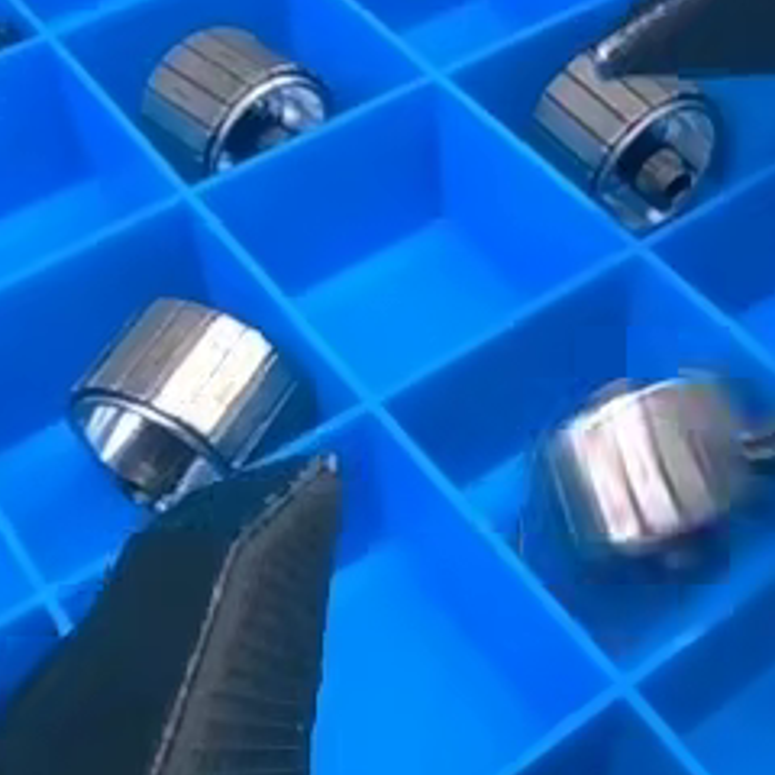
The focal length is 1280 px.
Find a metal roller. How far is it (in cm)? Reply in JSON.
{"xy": [188, 395], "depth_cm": 19.0}
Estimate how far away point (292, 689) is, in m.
0.09
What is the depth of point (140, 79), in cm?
25.5
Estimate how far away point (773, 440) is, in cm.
15.2
